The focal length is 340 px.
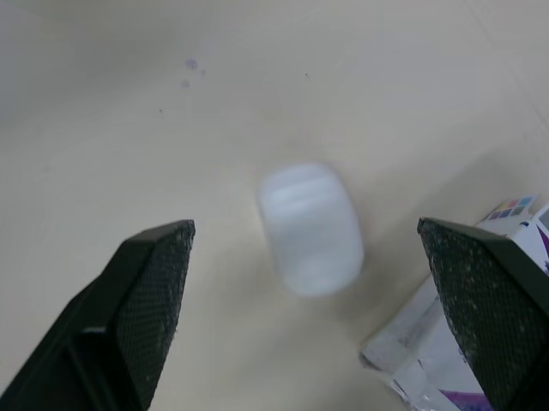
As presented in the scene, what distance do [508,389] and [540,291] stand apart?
21mm

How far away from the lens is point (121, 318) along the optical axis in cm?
5.9

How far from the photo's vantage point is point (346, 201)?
0.569 ft

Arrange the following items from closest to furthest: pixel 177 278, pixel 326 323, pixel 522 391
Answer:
pixel 522 391 < pixel 177 278 < pixel 326 323

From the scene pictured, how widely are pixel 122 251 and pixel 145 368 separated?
25mm

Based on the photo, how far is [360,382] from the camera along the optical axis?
16.1cm

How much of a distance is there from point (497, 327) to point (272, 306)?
0.355ft

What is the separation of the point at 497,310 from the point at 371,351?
0.350ft

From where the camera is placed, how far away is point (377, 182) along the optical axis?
178 mm

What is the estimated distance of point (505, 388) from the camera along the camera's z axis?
0.065 m

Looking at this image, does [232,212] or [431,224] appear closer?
[431,224]

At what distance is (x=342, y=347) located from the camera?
0.164 meters

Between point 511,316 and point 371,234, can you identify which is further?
point 371,234

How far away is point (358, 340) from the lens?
16.6cm

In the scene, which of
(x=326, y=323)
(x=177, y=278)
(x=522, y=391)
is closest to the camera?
(x=522, y=391)

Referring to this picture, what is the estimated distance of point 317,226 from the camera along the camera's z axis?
0.555ft

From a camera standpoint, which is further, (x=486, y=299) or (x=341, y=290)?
(x=341, y=290)

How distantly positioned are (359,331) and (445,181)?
0.095 m

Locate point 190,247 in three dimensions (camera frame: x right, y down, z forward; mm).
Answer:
(-27, 13, 104)

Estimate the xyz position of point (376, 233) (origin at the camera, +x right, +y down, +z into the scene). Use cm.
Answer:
(5.2, 1.5, 17.3)

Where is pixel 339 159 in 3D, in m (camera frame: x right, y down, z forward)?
(0.034, -0.024, 0.177)

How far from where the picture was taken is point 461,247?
0.081m
